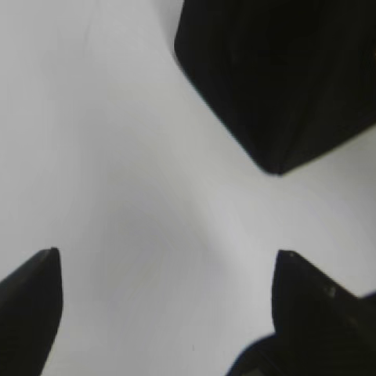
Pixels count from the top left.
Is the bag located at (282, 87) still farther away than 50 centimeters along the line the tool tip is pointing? No.
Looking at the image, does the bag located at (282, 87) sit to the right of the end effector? Yes.
